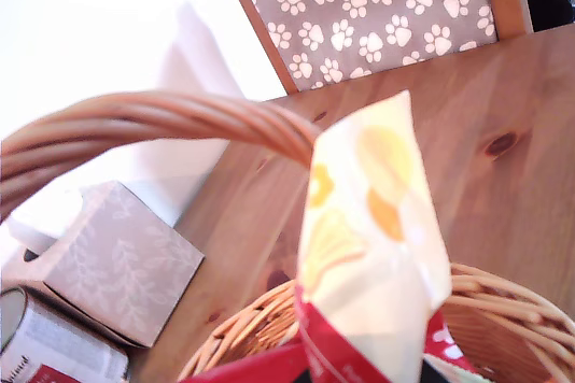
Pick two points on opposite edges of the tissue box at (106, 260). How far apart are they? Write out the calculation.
Physical span ~ 12.5 cm
Opposite edges: (63, 235), (178, 302)
Apparent span = sqrt((178 - 63)**2 + (302 - 235)**2) = 133 px
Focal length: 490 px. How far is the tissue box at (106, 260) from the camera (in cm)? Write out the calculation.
Distance from the camera = focal length * physical span / apparent span = 490 * 12.5 / 133 = 46.1 cm
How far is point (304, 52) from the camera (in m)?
0.629
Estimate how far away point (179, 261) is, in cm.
51.0
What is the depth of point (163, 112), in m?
0.131
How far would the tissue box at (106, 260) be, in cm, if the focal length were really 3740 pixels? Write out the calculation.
Distance from the camera = focal length * physical span / apparent span = 3740 * 12.5 / 133 = 351.5 cm
